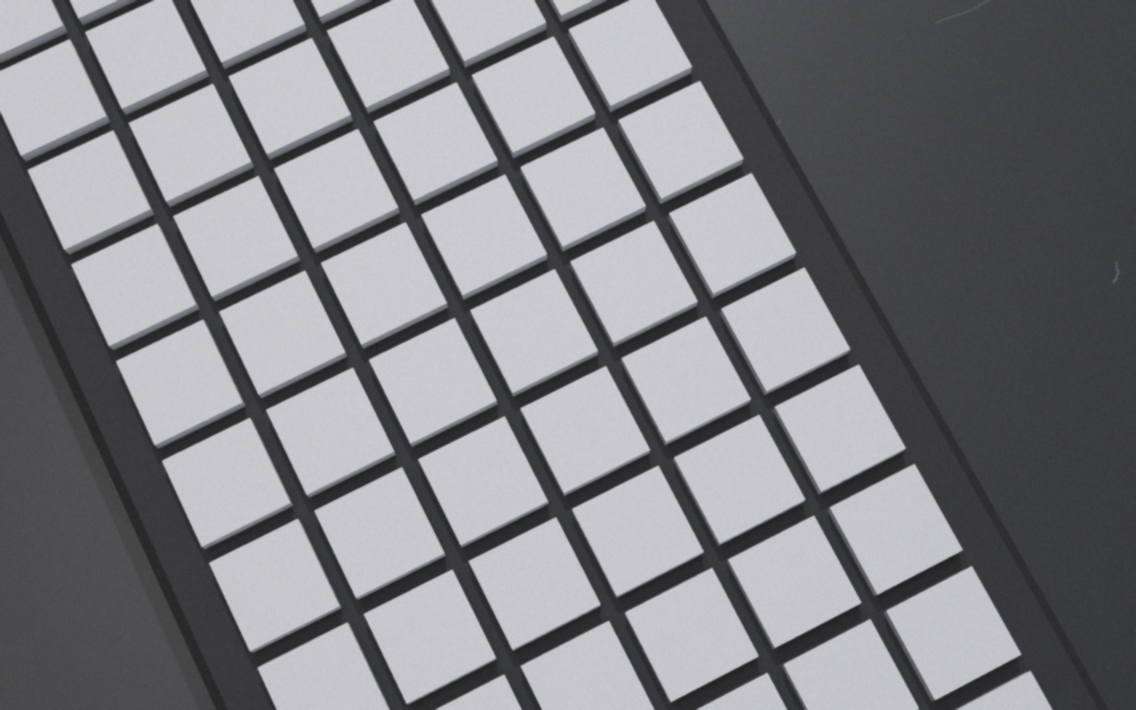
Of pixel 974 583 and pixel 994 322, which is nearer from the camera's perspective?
pixel 974 583

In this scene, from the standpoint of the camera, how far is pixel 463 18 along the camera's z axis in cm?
31.7

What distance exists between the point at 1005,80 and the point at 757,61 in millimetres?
46

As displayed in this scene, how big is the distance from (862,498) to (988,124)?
7.9 centimetres

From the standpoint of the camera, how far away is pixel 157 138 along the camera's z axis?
31.2 centimetres

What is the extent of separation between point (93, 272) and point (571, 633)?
101 millimetres

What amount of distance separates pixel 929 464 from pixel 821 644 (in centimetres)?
3.6

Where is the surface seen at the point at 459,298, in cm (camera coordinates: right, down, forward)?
(-1.9, -1.0, 30.8)

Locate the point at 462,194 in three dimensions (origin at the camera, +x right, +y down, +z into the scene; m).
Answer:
(-0.018, -0.028, 0.312)

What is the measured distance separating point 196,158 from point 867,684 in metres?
0.144

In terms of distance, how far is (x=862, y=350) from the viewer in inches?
12.04

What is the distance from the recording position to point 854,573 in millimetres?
297

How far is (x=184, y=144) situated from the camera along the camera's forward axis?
1.021 ft

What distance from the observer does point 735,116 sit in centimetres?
31.6

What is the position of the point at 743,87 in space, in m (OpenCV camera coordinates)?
(0.031, -0.047, 0.317)

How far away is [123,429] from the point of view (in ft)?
0.993

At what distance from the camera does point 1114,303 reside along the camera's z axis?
1.057 feet

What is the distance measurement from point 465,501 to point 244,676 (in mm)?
46

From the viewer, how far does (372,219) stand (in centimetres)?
30.8
